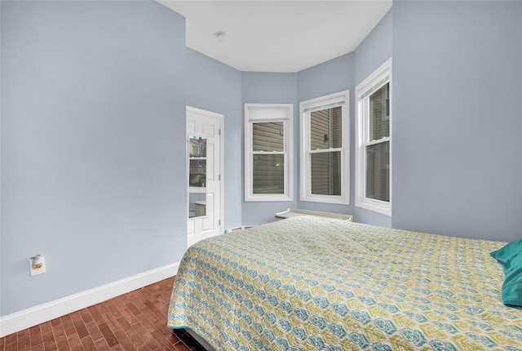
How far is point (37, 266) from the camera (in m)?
1.77
